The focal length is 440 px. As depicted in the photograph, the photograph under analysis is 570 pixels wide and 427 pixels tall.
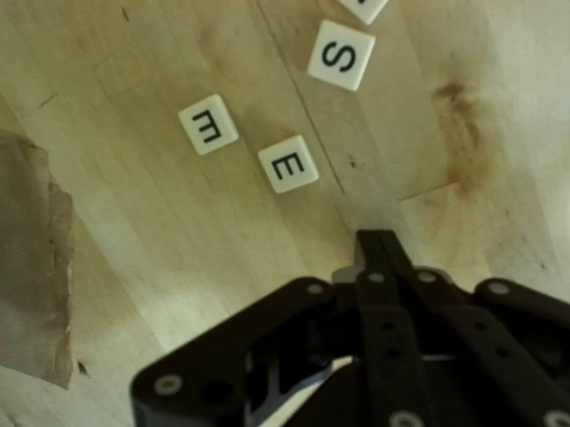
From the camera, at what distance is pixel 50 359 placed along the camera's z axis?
9.74 inches

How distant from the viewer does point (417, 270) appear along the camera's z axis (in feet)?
0.431

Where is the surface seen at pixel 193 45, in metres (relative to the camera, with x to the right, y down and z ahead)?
(-0.034, -0.063, 0.163)

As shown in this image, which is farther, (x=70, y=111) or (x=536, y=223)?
(x=70, y=111)

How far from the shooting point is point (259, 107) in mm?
166

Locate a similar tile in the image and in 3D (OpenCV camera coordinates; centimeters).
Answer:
(208, 125), at (-2.9, -3.4, 16.9)

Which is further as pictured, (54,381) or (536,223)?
(54,381)

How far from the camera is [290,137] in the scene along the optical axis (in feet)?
0.545

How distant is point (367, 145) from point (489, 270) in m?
0.069

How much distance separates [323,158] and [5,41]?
139 millimetres

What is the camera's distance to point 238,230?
7.47 inches

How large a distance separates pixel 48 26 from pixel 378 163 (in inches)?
5.51

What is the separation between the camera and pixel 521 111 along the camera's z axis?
144 mm

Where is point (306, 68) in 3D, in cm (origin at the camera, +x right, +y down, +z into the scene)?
(0.8, -5.2, 15.6)

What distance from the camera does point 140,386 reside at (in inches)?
3.28

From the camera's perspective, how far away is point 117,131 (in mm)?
185

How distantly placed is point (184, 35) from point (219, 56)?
0.015 metres

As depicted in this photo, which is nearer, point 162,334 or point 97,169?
point 97,169
